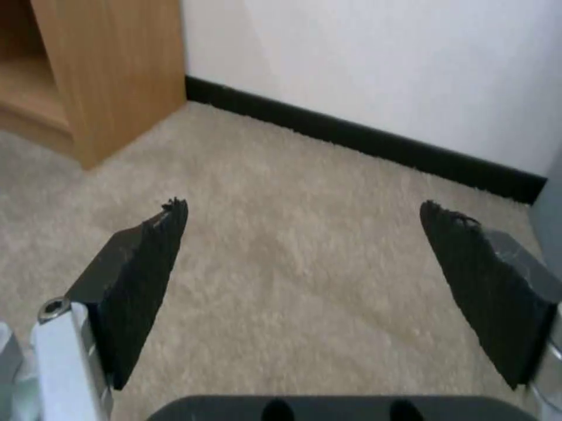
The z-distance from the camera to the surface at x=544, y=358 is seven centimetres.
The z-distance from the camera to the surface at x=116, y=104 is fifty-eight centimetres.
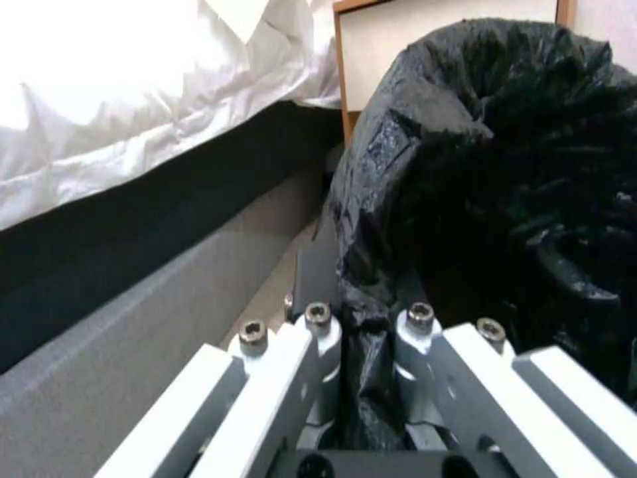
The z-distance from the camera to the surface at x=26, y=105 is thirty-two centimetres.
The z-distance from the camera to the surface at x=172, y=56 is forty-four centimetres.
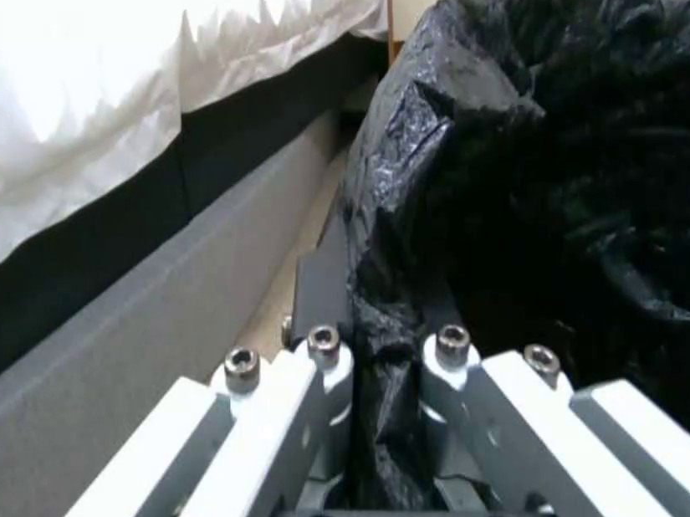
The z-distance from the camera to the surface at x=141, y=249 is fifty-three centimetres.
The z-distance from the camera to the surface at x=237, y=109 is sixty-seven centimetres.
